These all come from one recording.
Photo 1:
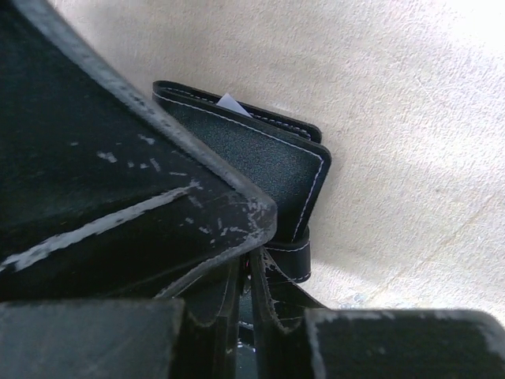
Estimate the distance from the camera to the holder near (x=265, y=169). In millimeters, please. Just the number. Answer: 135
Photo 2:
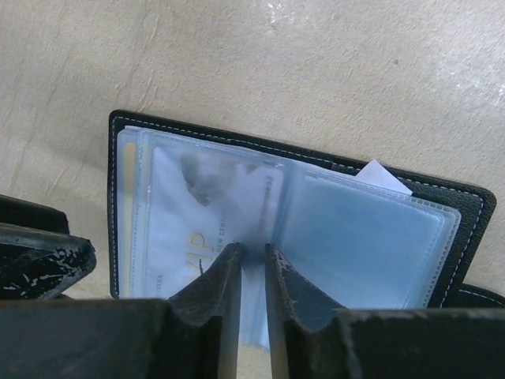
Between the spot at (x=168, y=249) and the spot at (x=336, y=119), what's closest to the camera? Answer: spot at (x=336, y=119)
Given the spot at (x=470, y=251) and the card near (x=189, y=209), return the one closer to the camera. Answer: spot at (x=470, y=251)
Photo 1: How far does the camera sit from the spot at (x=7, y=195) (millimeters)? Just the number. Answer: 58
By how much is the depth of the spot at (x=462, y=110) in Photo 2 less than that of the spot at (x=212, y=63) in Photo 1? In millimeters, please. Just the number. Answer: 22
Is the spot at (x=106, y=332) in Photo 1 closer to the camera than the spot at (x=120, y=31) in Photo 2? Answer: yep
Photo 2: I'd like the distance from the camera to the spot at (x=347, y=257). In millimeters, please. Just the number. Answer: 135
